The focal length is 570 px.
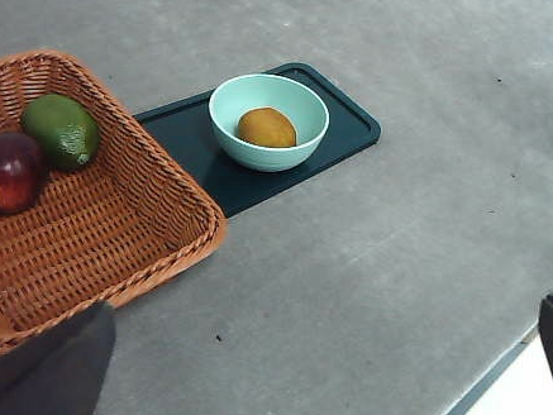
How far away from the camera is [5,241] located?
49.3cm

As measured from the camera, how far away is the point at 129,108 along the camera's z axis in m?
0.638

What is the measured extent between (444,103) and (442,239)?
23.8 centimetres

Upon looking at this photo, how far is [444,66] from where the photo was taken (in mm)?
784

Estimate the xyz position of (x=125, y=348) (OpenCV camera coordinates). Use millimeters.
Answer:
(-112, 105, 451)

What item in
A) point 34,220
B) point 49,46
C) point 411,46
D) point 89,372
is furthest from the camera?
point 411,46

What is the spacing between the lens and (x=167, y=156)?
0.498 metres

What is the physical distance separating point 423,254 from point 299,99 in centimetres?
21.5

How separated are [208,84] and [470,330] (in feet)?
1.326

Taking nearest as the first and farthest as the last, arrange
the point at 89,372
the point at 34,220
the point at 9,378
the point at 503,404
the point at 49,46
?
the point at 9,378, the point at 89,372, the point at 503,404, the point at 34,220, the point at 49,46

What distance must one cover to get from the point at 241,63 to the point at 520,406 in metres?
0.495

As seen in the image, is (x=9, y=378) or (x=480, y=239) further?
(x=480, y=239)

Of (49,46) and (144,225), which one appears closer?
(144,225)

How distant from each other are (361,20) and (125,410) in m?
0.633

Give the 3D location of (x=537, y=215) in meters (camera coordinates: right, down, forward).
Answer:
(0.284, 0.009, 0.607)

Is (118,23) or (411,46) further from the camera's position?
(411,46)

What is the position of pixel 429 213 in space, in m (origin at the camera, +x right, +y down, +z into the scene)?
(0.159, 0.006, 0.587)

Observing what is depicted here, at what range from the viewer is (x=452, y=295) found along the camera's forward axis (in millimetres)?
520

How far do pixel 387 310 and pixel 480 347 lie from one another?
0.275ft

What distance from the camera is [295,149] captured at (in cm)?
56.6

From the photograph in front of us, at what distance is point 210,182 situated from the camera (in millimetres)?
576

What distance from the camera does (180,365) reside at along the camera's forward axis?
446mm

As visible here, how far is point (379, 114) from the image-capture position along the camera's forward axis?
692mm
